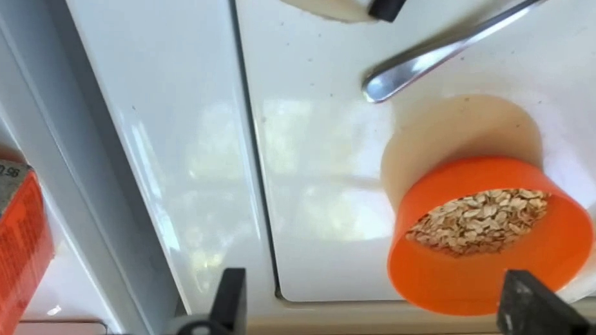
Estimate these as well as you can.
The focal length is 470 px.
Estimate the orange bowl seen at (446, 284)'s real width, not how big it looks in the image. Reply in plain English. Answer: In reality, the orange bowl seen at (446, 284) is 11.3 centimeters wide.
The metal spoon seen at (417, 60) vs the orange bowl seen at (446, 284), which is nearer the lens? Reply in plain English. Answer: Of the metal spoon seen at (417, 60) and the orange bowl seen at (446, 284), the one in front from the camera's view is the metal spoon.
